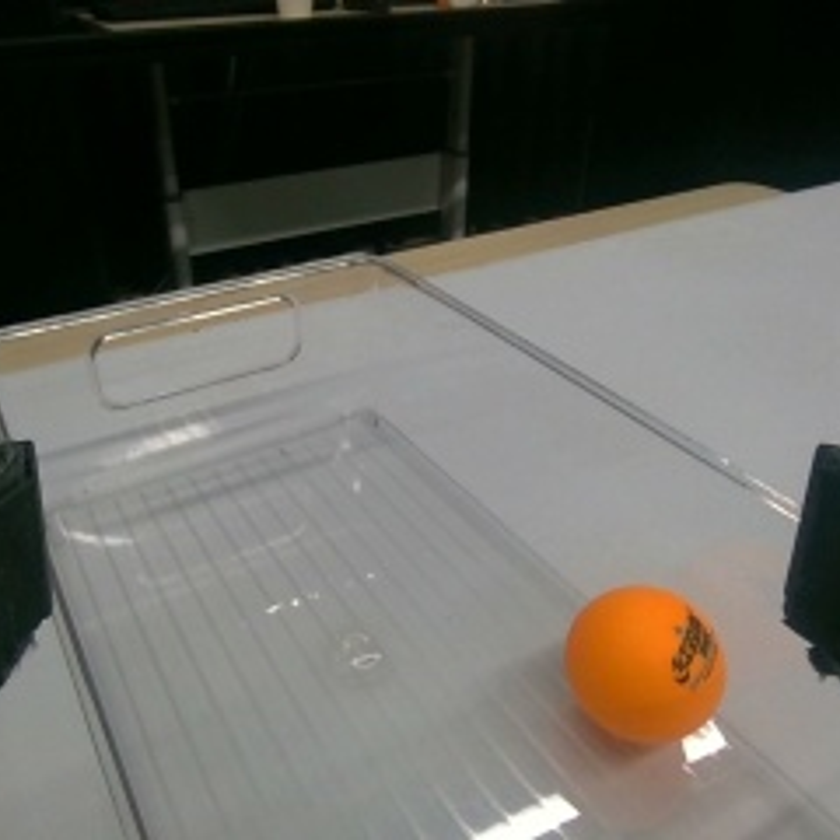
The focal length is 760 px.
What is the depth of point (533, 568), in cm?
26.7
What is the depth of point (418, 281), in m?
0.29
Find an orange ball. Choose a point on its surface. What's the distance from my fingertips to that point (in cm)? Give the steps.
Where the fingertips would meet: at (418, 463), depth ≈ 11.2 cm
Orange ball: at (649, 663), depth ≈ 18.5 cm
Forward = object depth − fingertip depth = 18.5 − 11.2 = 7.3 cm
Right of the fingertips ≈ 6.4 cm
Down from the fingertips ≈ 5.4 cm
Straight-line distance = √(forward² + right² + down²) = √(7.3² + 6.4² + 5.4²) = 11.1 cm
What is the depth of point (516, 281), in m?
0.49
